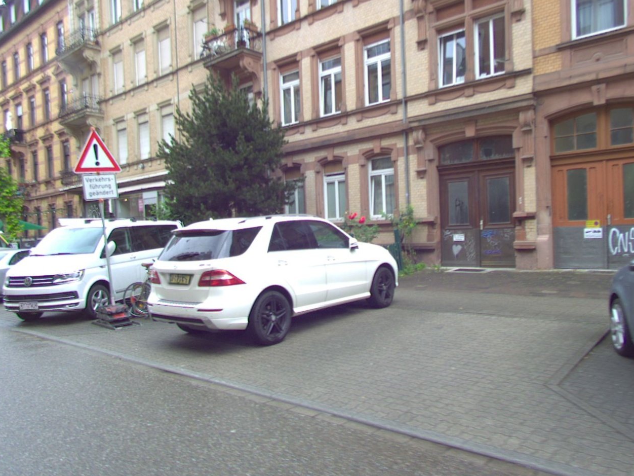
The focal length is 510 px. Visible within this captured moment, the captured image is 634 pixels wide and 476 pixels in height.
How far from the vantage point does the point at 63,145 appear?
31.3 meters

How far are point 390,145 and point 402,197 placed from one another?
1678mm

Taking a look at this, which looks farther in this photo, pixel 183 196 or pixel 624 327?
pixel 183 196

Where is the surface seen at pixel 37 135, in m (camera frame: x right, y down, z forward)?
(-18.50, -6.61, 33.35)

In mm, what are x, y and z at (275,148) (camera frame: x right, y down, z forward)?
(-1309, -2772, 16121)

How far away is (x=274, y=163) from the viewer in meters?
16.9

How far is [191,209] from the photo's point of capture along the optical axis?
1752 cm

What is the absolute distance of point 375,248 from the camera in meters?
9.18

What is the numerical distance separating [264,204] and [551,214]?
8354 millimetres

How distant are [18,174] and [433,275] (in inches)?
1315

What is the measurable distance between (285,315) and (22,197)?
112 feet

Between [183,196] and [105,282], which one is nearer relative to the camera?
[105,282]

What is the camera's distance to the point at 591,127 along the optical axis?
1498cm

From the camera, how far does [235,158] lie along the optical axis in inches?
603

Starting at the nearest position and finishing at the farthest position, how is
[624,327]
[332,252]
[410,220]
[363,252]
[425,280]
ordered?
1. [624,327]
2. [332,252]
3. [363,252]
4. [425,280]
5. [410,220]

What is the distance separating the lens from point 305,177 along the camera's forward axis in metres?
17.7

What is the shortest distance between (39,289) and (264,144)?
28.9 ft

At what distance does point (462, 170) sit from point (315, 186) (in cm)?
540

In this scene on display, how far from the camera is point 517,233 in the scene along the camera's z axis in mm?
13700

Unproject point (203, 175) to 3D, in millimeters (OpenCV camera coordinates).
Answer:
(-3886, -2077, 17337)

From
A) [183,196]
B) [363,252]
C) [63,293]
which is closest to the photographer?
[363,252]

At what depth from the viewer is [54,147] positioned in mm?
31769
